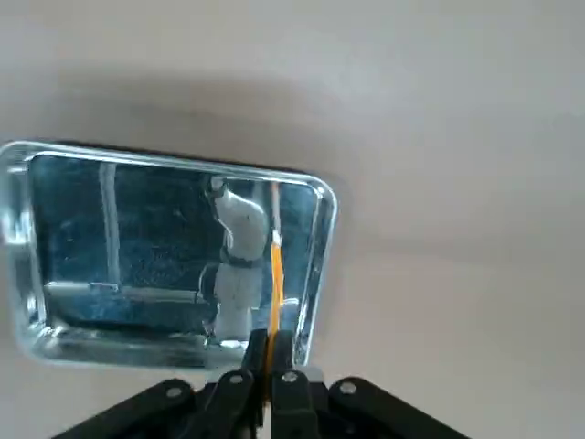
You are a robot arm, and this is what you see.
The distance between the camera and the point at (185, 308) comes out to 34 cm.
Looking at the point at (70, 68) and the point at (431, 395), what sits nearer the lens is the point at (70, 68).
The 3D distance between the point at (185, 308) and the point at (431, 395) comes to 28 cm.
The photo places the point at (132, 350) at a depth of 35 cm.
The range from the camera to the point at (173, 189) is 30 cm.
